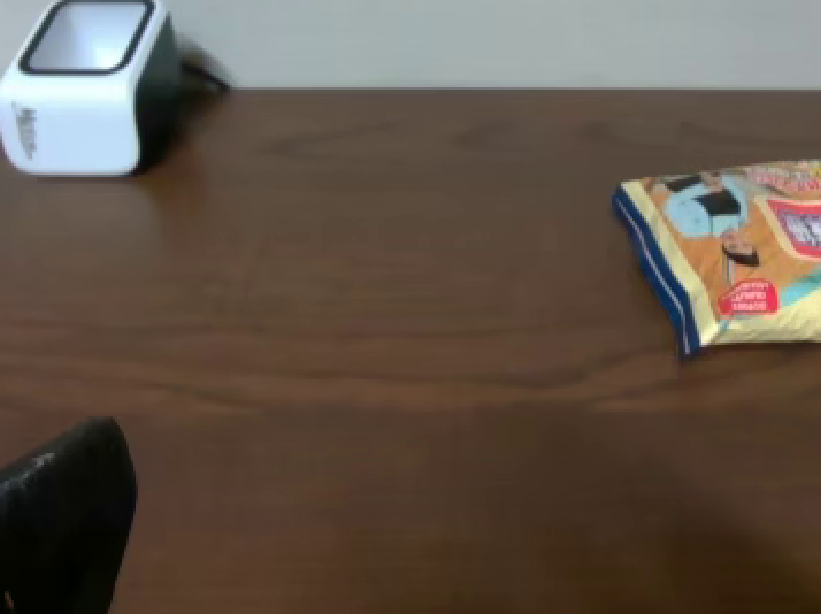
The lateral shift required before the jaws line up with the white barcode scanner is 247mm to the left.
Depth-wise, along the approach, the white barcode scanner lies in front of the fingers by 370mm.
